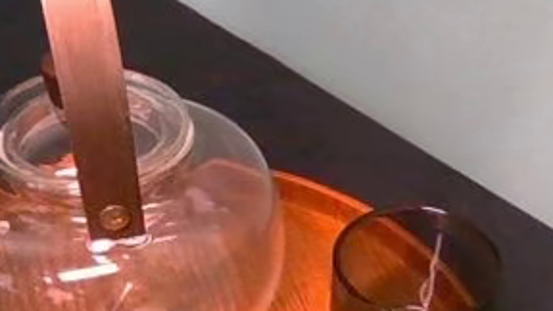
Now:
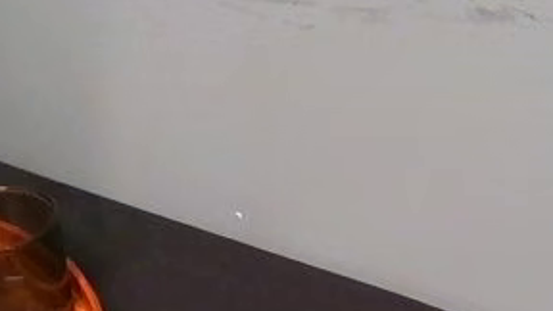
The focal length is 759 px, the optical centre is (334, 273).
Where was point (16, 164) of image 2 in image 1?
[396, 127]
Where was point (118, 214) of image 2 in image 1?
[521, 226]
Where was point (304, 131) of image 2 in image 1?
out of view
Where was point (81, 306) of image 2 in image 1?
out of view
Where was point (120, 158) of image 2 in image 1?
[536, 155]
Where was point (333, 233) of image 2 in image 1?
out of view
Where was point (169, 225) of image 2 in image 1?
out of view
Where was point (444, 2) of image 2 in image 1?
out of view
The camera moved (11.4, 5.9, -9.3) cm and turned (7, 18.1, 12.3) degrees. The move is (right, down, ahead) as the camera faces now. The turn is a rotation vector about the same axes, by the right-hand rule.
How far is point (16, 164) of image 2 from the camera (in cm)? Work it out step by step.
Match in image 1: (396, 127)
Lens distortion: small
Without the rotation = (396, 127) rotated by (-7, -18.1, -12.3) degrees = (132, 235)
Parallax in x = 132 - 16 = 116 px
Pixels from centre = 132 - 334 = -202 px
Depth = (focal length * move right - pixels from centre * move ahead) / parallax = (759 * 11.4 - (-202) * (-9.3)) / 116 = (8652.6 - 1878.6) / 116 = 6774 / 116 = 58.4 cm
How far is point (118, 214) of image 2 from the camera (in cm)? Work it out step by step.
Match in image 1: (521, 226)
Lens distortion: small
Without the rotation = (521, 226) rotated by (-7, -18.1, -12.3) degrees = (275, 307)
Parallax in x = 275 - 118 = 157 px
Pixels from centre = 275 - 334 = -59 px
Depth = (focal length * move right - pixels from centre * move ahead) / parallax = (759 * 11.4 - (-59) * (-9.3)) / 157 = (8652.6 - 548.7) / 157 = 8103.9 / 157 = 51.6 cm
